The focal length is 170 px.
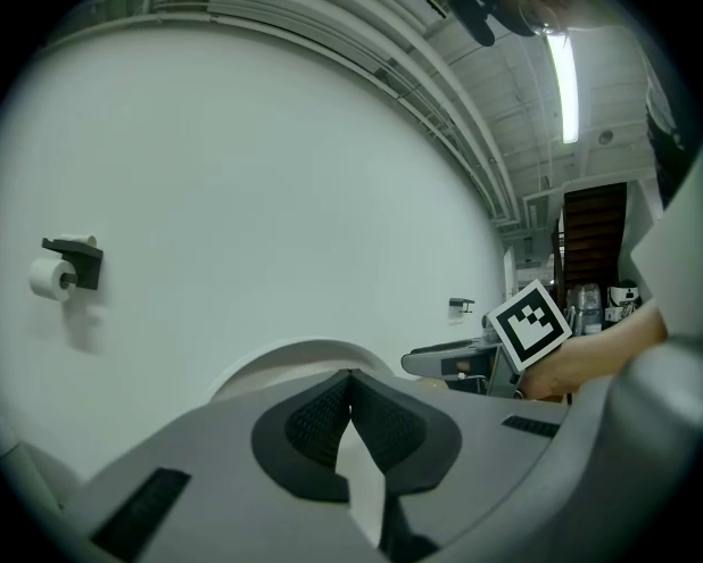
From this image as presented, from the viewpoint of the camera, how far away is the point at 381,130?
82.2cm

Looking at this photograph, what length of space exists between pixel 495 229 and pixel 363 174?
3426 millimetres

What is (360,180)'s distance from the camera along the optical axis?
665mm

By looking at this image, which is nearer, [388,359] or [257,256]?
[257,256]

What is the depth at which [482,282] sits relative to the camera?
5.430 feet

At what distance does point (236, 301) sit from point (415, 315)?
74.9 centimetres

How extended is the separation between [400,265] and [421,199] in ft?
1.680

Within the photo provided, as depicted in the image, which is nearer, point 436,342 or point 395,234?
point 395,234

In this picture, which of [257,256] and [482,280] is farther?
[482,280]

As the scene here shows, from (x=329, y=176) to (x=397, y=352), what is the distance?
2.501 feet

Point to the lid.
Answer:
(284, 361)

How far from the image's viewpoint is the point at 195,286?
320mm

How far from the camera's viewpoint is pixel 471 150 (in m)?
1.343

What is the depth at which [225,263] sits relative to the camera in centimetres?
36.8

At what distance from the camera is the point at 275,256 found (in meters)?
0.447

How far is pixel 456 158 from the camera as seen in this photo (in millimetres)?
1558

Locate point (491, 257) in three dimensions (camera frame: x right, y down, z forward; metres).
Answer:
(2.060, -0.359, 2.127)

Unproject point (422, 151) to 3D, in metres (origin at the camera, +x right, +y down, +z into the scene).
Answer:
(0.554, -1.006, 1.105)
